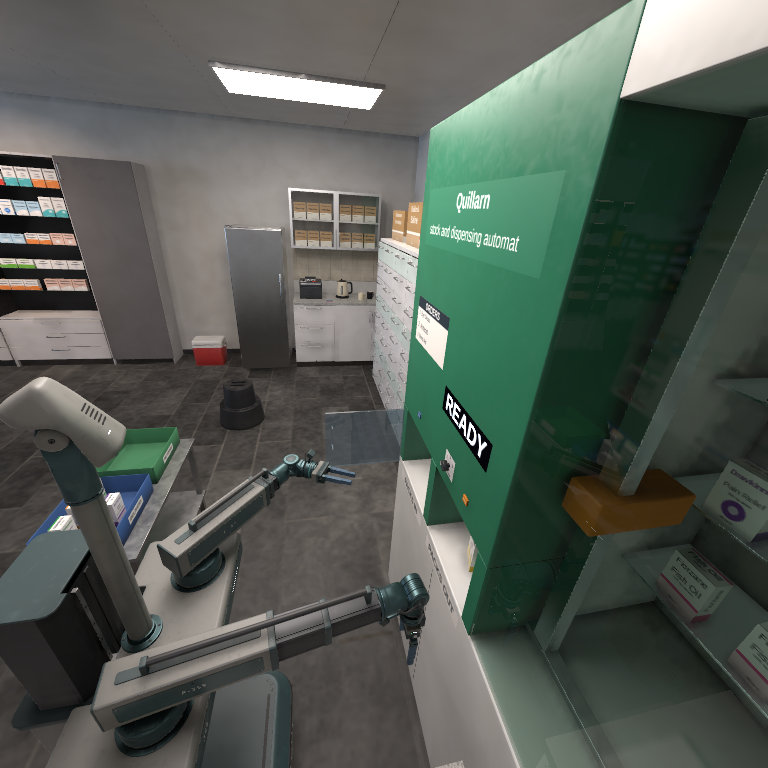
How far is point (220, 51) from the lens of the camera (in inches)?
88.24

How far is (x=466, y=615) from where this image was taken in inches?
37.27

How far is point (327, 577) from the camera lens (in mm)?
2073

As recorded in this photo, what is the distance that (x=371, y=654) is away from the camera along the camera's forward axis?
5.662ft

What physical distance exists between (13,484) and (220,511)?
2724 mm

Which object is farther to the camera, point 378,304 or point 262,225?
point 262,225

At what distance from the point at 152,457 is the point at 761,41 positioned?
247.3 cm

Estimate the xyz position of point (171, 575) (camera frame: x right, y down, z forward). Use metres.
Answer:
(-0.630, 0.567, 1.038)

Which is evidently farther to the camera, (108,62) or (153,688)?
(108,62)

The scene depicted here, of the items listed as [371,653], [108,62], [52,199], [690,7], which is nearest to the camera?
[690,7]

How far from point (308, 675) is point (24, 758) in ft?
3.51

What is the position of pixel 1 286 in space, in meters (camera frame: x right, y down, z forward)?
(-4.300, -1.096, 3.937)

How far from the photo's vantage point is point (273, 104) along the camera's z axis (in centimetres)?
334.5

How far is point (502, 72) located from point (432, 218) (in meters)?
2.02

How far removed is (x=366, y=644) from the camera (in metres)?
1.76

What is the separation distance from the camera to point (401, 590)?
0.90 meters

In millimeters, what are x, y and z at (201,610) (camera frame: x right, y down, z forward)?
(-498, 618, 956)

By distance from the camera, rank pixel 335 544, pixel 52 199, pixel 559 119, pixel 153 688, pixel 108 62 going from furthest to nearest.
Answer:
pixel 52 199, pixel 108 62, pixel 335 544, pixel 153 688, pixel 559 119

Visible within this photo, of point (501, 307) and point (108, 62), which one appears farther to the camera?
point (108, 62)

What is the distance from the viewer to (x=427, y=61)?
86.40 inches

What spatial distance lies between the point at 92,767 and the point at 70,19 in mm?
3272

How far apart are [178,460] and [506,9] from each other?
2789 millimetres

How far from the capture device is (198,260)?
176.10 inches
